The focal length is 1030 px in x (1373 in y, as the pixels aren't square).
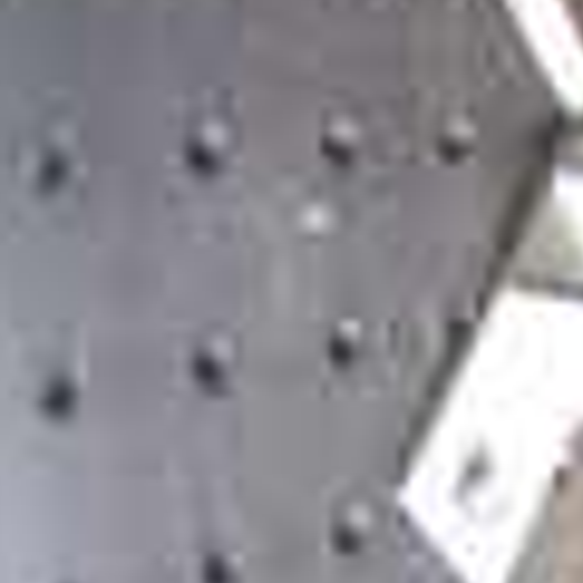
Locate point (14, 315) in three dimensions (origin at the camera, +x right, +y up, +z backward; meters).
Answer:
(-0.038, -0.003, -0.140)

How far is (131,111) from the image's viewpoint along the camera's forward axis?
0.482 ft

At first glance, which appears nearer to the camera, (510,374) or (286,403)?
(286,403)

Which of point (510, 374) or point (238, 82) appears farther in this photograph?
point (510, 374)

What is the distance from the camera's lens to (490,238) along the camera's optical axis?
185 mm

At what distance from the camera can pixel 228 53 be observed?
0.508 feet

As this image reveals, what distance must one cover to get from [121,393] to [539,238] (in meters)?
0.081

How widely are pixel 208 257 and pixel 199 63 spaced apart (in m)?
0.022

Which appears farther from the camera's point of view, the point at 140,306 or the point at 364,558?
the point at 364,558

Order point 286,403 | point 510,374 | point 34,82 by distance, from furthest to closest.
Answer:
point 510,374 > point 286,403 > point 34,82

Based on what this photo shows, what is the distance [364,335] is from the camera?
0.560 feet

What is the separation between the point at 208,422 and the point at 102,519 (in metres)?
0.020

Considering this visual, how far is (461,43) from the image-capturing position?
0.179 m

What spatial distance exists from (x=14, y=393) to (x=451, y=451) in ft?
0.252

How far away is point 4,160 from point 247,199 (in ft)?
0.126

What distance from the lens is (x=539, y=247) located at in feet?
0.610

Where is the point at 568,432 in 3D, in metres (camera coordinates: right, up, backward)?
(0.053, -0.021, -0.193)

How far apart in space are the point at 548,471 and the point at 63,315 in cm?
9.6

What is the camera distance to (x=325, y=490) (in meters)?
0.168

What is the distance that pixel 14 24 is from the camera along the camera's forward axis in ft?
0.450

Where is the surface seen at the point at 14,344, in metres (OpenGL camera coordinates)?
(-0.038, -0.006, -0.140)

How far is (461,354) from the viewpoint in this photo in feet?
0.593

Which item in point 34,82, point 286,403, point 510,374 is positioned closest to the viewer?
point 34,82
